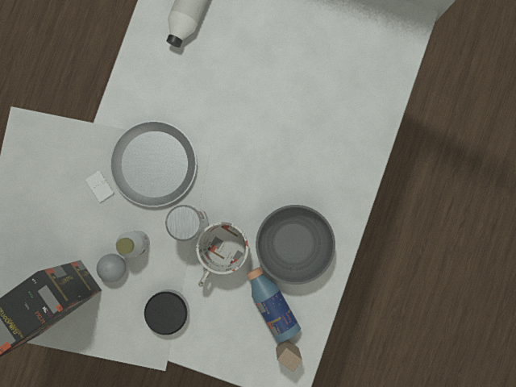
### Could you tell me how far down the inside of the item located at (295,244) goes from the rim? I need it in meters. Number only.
0.056

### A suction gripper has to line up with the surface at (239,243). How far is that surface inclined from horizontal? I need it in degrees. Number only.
1

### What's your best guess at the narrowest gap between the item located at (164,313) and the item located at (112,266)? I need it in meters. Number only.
0.068

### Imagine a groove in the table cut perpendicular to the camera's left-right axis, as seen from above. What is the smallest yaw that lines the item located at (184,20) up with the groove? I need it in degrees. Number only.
24

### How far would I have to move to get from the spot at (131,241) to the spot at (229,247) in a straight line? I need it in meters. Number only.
0.202

